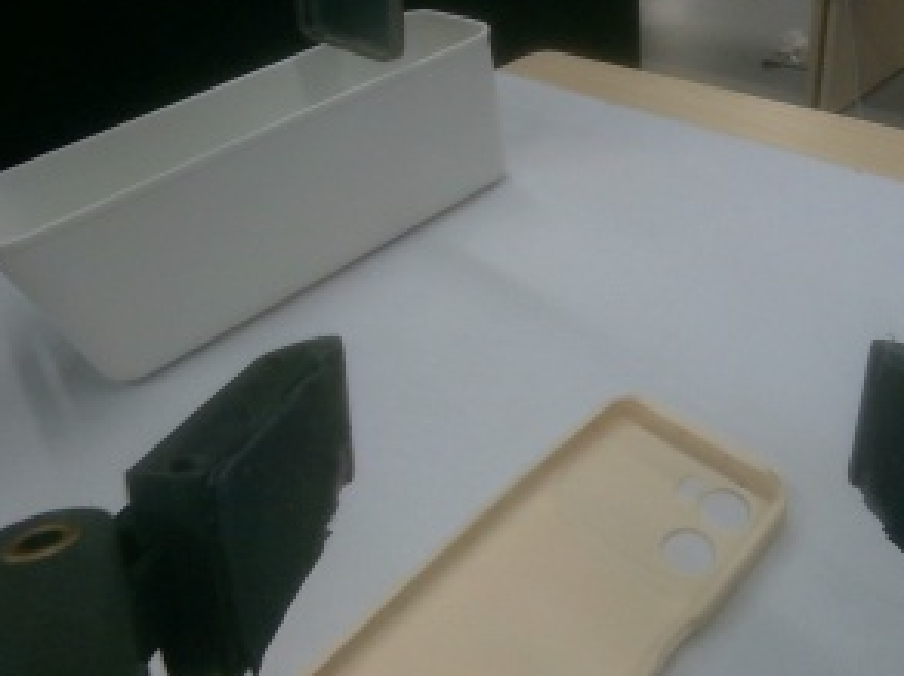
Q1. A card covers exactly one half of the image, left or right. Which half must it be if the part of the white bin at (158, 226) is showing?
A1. Right

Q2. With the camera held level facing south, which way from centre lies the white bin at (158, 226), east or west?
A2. East

